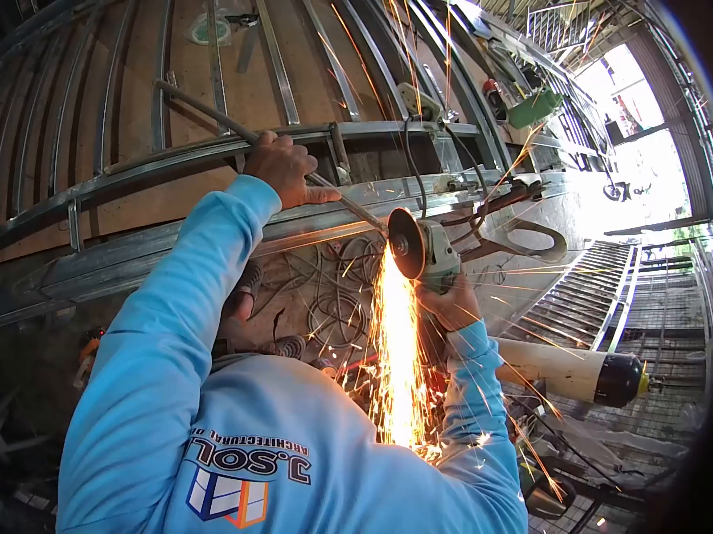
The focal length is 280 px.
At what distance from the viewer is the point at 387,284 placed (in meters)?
0.47

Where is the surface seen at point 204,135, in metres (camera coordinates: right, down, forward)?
(-0.286, -0.255, 0.424)

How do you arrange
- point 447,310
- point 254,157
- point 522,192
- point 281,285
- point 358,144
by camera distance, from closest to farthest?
point 254,157 → point 447,310 → point 522,192 → point 358,144 → point 281,285

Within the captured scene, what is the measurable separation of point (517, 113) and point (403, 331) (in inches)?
35.02

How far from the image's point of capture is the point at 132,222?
1.250 ft

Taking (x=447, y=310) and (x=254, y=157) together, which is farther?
(x=447, y=310)

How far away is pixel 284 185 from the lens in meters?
0.34

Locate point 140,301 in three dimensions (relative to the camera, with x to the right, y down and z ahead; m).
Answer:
(-0.204, 0.036, 0.202)

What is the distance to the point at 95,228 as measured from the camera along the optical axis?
0.34 metres

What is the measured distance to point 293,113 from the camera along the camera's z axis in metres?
0.42

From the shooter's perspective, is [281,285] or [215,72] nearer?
[215,72]

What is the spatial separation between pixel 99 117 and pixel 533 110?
1.20m

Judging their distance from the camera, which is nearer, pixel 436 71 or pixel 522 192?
pixel 522 192

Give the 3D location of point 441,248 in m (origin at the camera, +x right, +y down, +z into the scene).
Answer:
(0.122, -0.025, 0.381)

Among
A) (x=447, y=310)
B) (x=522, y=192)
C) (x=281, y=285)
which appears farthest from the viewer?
(x=281, y=285)

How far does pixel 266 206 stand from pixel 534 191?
1.769ft

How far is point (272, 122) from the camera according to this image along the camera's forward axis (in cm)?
47.8

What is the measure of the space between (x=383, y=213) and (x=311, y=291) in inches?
33.81

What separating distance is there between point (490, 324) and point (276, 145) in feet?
5.75

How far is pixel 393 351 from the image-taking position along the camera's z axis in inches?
20.87

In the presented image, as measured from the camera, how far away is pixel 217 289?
275mm

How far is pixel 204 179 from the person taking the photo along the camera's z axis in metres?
0.42

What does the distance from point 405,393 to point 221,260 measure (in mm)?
486
